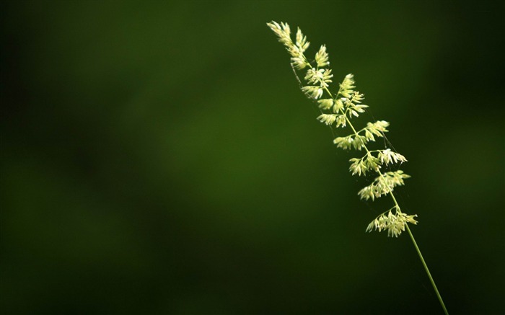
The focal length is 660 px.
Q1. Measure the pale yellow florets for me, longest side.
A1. About 8.0 cm.

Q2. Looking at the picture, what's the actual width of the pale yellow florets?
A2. About 1.8 cm.

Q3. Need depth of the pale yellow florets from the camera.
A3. About 22.0 cm.

